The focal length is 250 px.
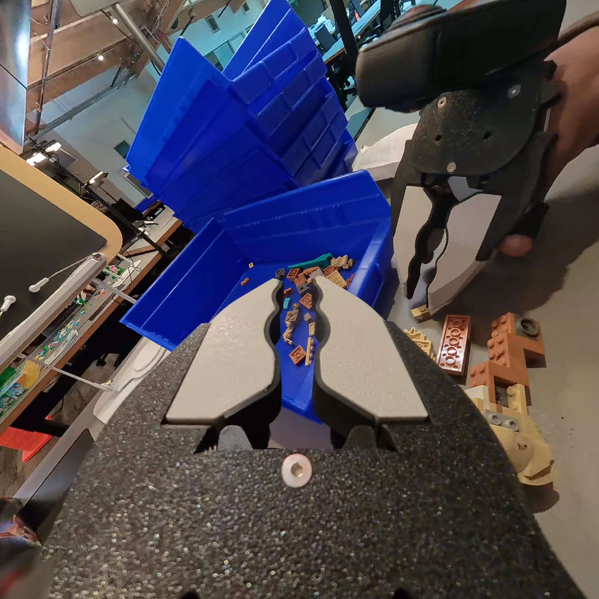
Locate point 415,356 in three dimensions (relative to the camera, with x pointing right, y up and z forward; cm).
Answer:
(3.7, -1.8, 8.0)

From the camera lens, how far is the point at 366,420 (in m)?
0.06

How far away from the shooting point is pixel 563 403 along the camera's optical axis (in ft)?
0.47

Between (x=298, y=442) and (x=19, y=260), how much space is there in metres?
0.47

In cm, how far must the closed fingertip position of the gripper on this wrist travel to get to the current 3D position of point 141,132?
37.2

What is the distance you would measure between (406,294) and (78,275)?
468 mm

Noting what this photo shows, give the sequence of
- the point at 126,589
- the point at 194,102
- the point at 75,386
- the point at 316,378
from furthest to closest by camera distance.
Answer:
1. the point at 75,386
2. the point at 194,102
3. the point at 316,378
4. the point at 126,589

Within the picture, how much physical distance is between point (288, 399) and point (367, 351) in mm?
116

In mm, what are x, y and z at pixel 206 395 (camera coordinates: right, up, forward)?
(-25, -26, 68)

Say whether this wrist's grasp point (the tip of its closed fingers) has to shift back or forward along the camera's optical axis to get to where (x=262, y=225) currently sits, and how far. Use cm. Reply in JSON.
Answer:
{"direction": "forward", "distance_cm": 22.0}

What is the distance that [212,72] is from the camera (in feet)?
0.83

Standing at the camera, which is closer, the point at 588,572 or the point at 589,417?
the point at 588,572

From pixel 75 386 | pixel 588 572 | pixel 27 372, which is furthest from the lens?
pixel 75 386

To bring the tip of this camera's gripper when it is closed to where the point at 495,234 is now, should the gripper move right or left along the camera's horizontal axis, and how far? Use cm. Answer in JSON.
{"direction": "right", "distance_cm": 12.2}

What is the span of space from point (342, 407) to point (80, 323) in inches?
74.78

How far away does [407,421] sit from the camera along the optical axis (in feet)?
0.20

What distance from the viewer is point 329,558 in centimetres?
3.9

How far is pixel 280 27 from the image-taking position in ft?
1.17

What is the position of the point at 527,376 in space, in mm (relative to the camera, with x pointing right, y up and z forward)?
(131, -44, 145)

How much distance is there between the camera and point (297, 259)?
1.240 ft

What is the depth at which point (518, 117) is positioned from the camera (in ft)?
0.44

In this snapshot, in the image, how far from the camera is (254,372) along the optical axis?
75 mm

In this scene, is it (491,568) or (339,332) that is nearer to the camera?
(491,568)

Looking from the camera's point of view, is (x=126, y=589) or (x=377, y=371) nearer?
(x=126, y=589)

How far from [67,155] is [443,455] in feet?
6.00

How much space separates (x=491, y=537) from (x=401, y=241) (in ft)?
0.65

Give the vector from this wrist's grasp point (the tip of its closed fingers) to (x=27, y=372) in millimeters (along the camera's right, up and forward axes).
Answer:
(-1300, -359, 1057)
